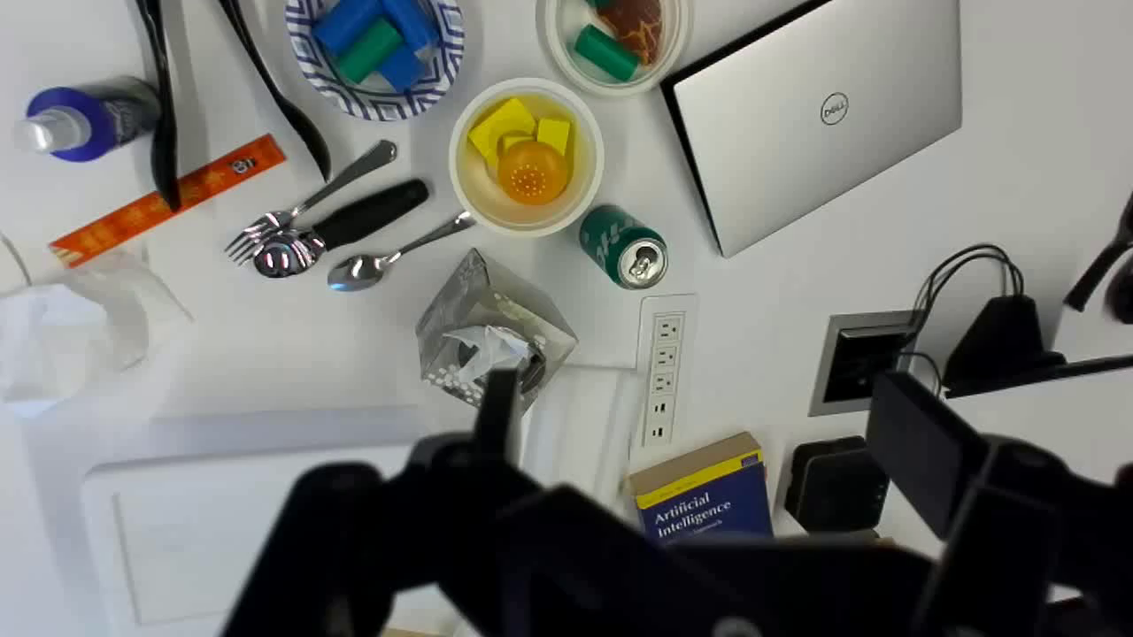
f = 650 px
Which side of the book needs a block so the spray bottle at (93, 120) can't slide sideways into it, right or left, from the camera's view? -> left
Picture a shutter sliding down over the image from the top. Which gets covered first: the book or the laptop? -> the laptop
To line the laptop up horizontally with the spray bottle at (93, 120) in the image, which way should it slide, right or left? -> left
With 12 o'clock as straight ahead, which is closer to the direction of the patterned bowl at (375, 107) for a viewer in front of the camera looking back at it: 9 o'clock or 3 o'clock? -> 3 o'clock
